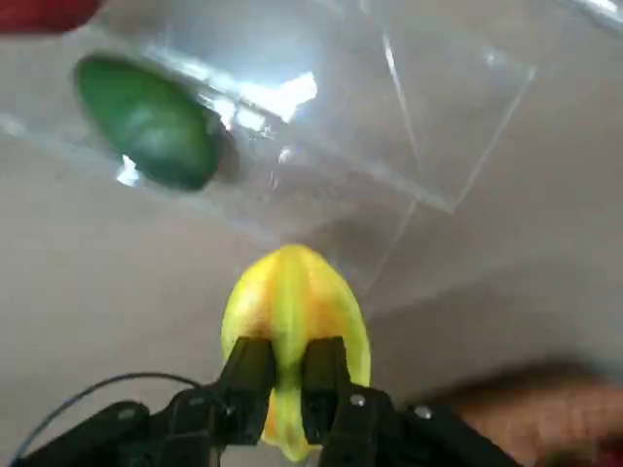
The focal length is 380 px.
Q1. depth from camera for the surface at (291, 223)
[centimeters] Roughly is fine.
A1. 30

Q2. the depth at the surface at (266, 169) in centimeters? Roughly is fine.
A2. 29

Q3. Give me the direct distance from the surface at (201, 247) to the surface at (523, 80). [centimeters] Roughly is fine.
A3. 28

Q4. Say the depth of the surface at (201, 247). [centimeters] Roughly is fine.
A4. 30

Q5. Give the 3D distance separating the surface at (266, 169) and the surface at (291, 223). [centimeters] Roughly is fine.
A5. 5

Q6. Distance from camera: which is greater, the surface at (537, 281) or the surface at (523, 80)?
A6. surface at (537, 281)

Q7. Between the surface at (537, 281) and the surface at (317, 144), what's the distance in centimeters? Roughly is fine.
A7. 22

